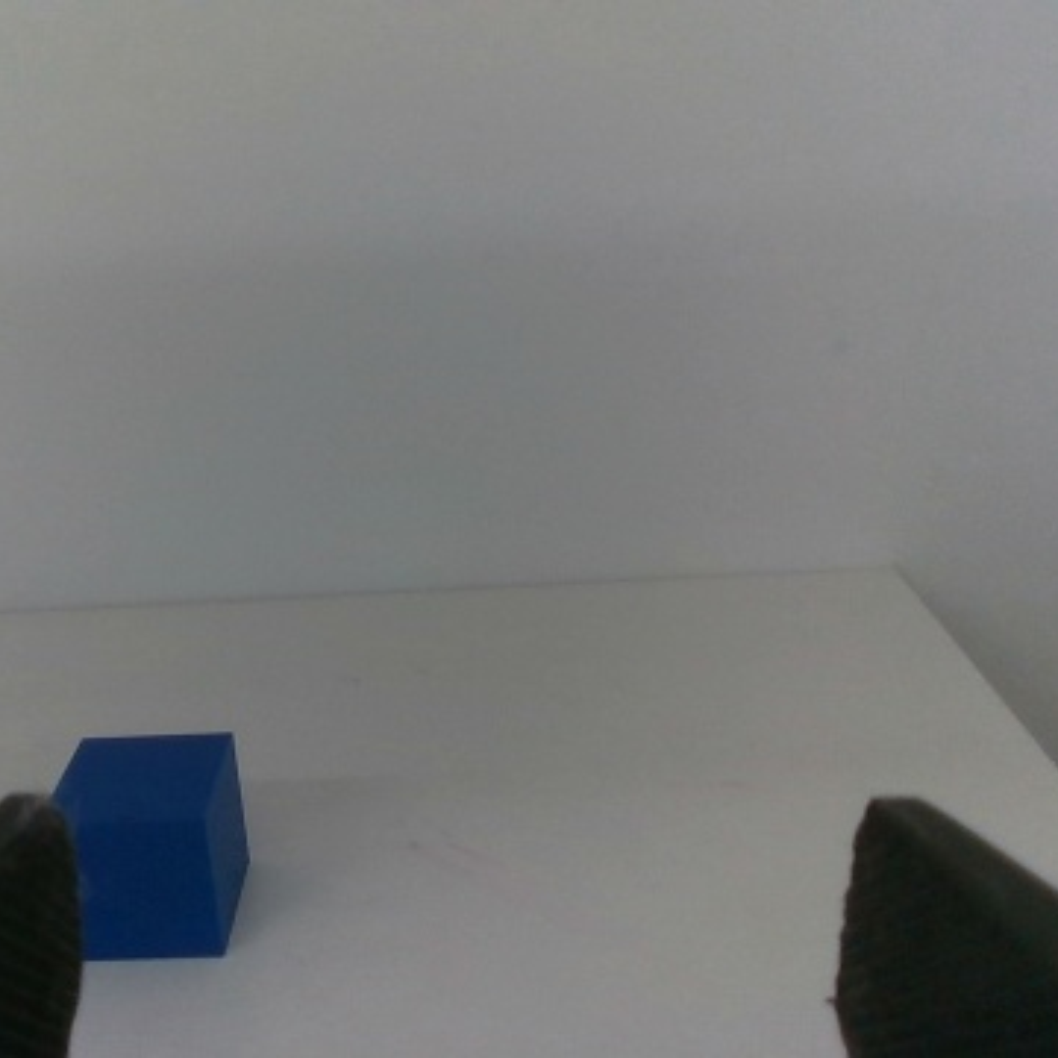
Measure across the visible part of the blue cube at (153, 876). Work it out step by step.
Physical span ~ 7.0 cm
Edges: (147, 735), (157, 958)
Span in pixels = sqrt((157 - 147)**2 + (958 - 735)**2) = 223 px
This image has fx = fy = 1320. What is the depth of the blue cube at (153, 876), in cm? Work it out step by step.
Distance = focal length * physical span / span in pixels = 1320 * 7.0 / 223 = 41.4 cm
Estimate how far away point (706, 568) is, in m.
0.665
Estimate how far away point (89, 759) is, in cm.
43.0
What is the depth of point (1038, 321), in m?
0.614
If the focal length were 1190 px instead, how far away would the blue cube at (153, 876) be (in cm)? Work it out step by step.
Distance = focal length * physical span / span in pixels = 1190 * 7.0 / 223 = 37.4 cm
